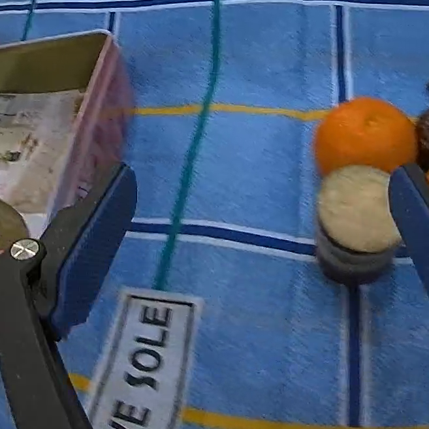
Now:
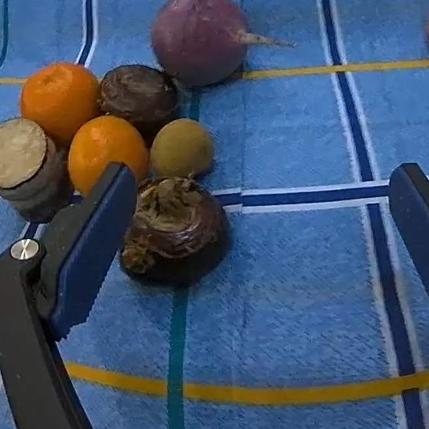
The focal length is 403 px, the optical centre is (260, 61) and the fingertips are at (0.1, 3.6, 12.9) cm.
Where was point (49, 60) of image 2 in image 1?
[294, 89]
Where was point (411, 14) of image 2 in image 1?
out of view
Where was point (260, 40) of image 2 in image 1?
out of view
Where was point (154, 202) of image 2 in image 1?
out of view
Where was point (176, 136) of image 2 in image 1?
out of view
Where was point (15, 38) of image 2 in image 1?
[232, 56]
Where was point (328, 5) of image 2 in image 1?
out of view
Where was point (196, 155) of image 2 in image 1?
out of view
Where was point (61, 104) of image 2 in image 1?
[394, 147]
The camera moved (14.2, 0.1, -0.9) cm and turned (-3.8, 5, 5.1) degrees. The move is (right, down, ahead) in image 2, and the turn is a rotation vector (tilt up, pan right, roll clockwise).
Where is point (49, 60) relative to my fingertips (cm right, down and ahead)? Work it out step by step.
In image 1: (294, 89)
Lens distortion: too large to triangulate
Depth ≈ 24.8 cm
Right of the camera ≈ -14.4 cm
Down from the camera ≈ -0.1 cm
Offset = (right, down, depth) - fingertips = (-14.4, -0.1, 24.8) - (0.1, 3.6, 12.9) = (-14.5, -3.7, 11.9) cm
Between the fingers? no
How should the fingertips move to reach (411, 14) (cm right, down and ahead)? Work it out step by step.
In image 1: out of view, so can't triangulate
Depth ≈ 22.8 cm
Right of the camera ≈ 9.0 cm
Down from the camera ≈ -2.8 cm
Offset = (right, down, depth) - fingertips = (9.0, -2.8, 22.8) - (0.1, 3.6, 12.9) = (8.9, -6.4, 9.9) cm
Between the fingers? no
